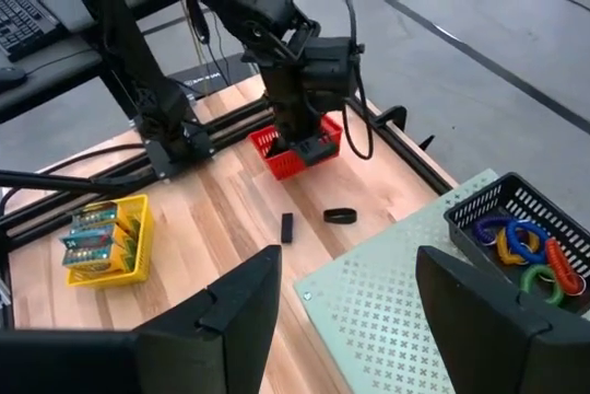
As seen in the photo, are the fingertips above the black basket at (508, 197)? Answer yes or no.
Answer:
No.
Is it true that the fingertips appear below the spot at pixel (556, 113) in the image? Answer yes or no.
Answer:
Yes.
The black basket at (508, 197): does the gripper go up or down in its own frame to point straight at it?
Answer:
Down.
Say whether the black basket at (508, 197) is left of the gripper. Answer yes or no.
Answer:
No.
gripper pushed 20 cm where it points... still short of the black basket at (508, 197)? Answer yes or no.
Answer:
Yes.
